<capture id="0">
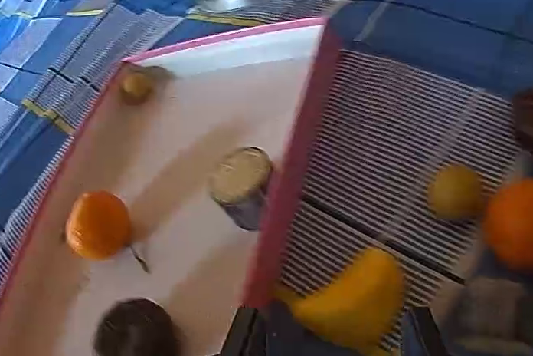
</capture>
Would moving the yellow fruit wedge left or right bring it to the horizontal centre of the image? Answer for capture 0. Left
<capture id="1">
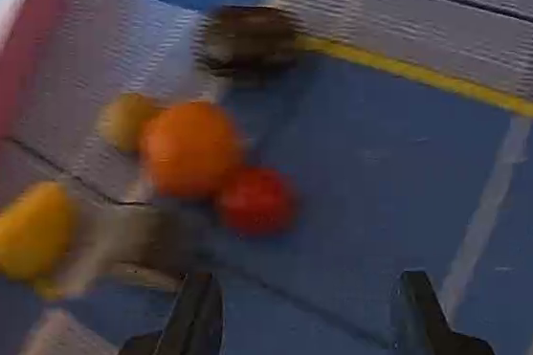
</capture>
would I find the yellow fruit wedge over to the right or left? Left
